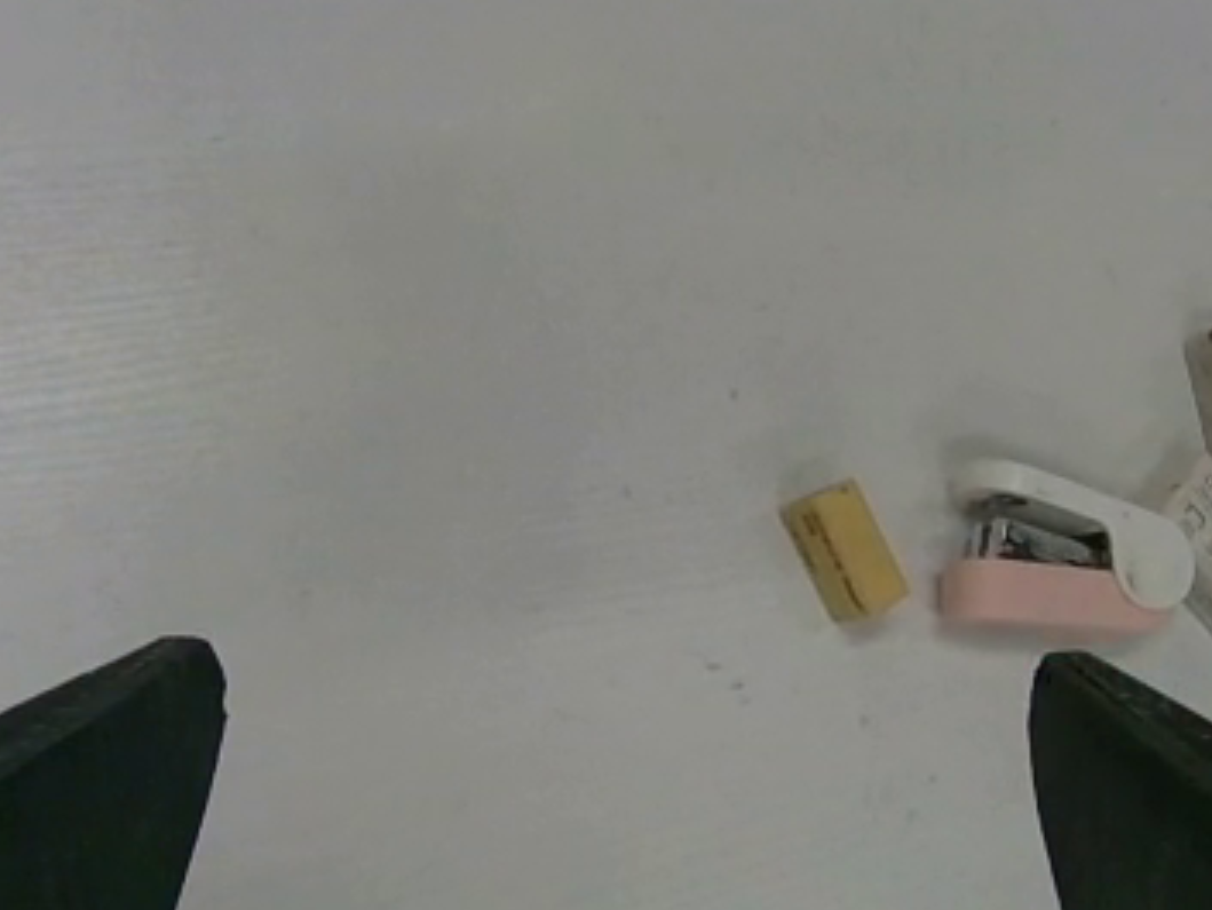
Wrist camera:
Q: Find the tan block and give the pixel.
A: [842, 547]
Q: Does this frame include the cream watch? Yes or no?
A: No.
